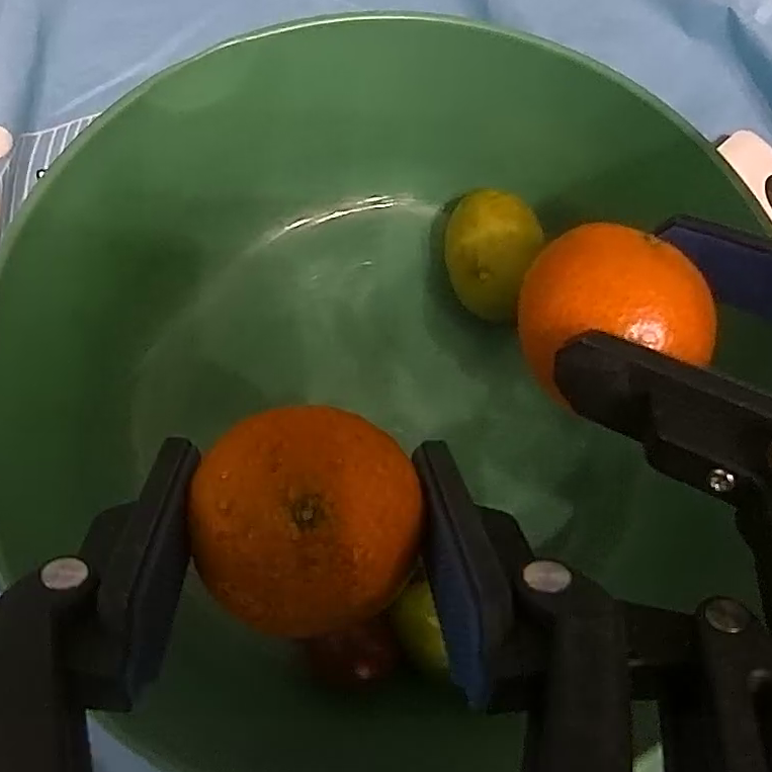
Guess how far the large orange located at (308, 500) is from the lens. Roughly is fine. Write numbers in words.

nine centimetres

How wide should I open the fingers to get around the large orange located at (308, 500)? Roughly is fine. Write numbers in words.

four centimetres

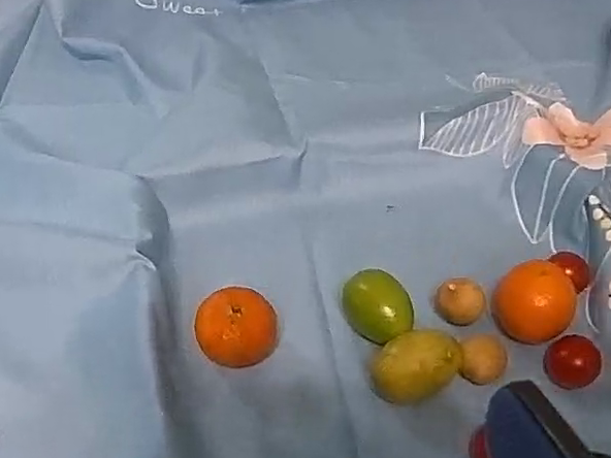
Guess how far the orange located at (231, 322) is from the lens. Roughly is fine. Write numbers in words.

thirty-one centimetres

How wide should I open the fingers to get around the orange located at (231, 322)? Roughly is fine. Write numbers in words.

four centimetres

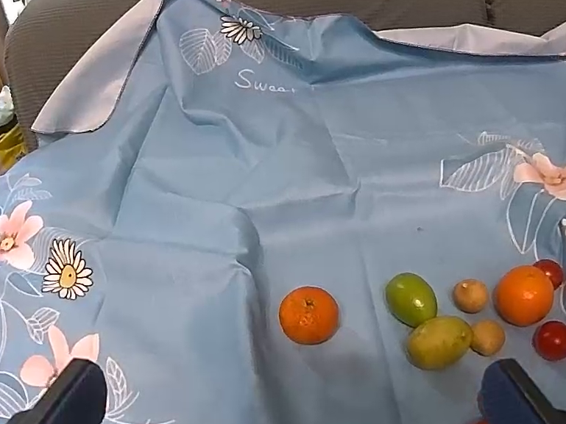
Guess how far the orange located at (308, 313) is from the lens. Roughly is fine. Write numbers in words.

thirty centimetres

